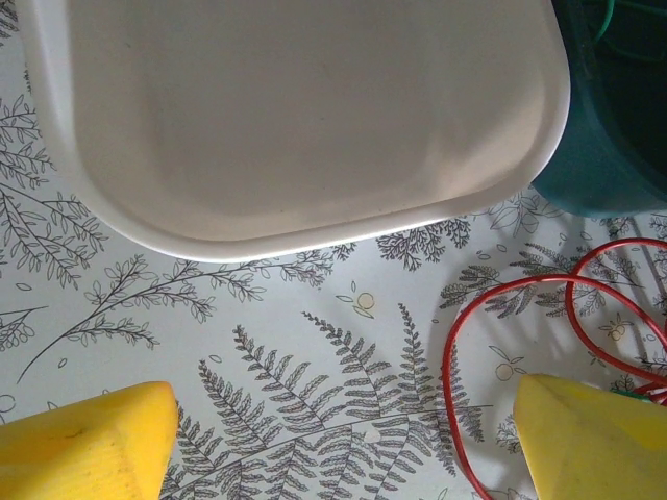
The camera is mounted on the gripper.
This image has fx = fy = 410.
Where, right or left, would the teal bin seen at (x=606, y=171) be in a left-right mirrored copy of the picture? left
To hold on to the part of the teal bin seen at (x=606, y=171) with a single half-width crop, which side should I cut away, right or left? left
